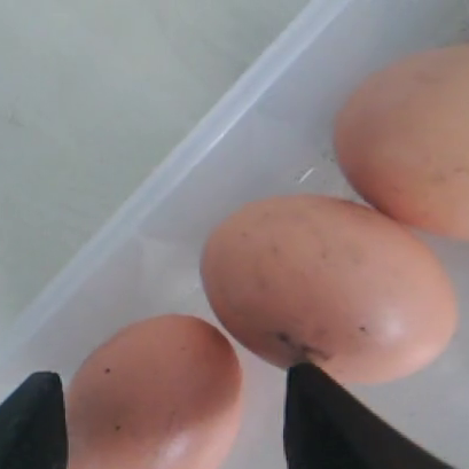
**What's the z-distance of the brown egg located at (154,404) from the camera? Roughly is fine.**
0.13 m

